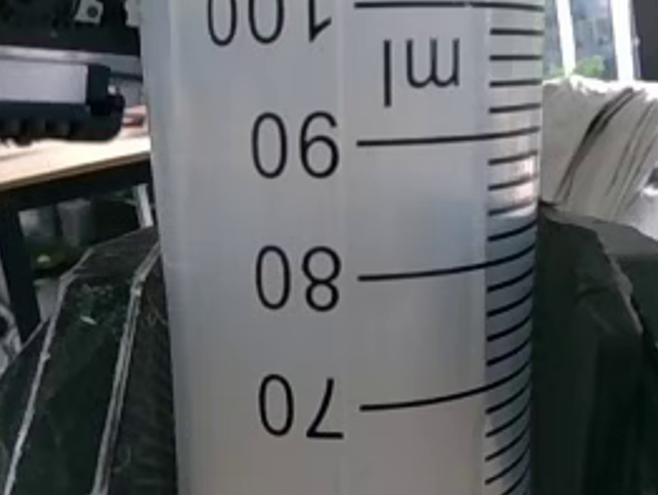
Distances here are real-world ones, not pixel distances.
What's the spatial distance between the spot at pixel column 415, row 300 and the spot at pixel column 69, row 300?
27 mm.
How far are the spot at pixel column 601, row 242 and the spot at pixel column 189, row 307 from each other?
34 mm.
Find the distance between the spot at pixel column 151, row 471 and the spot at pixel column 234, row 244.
18 mm.
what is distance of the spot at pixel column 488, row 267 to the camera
79 mm.
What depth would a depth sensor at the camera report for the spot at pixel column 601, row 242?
82 mm.
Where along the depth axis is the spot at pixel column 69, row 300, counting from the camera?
76 mm.
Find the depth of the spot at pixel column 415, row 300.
76 mm.
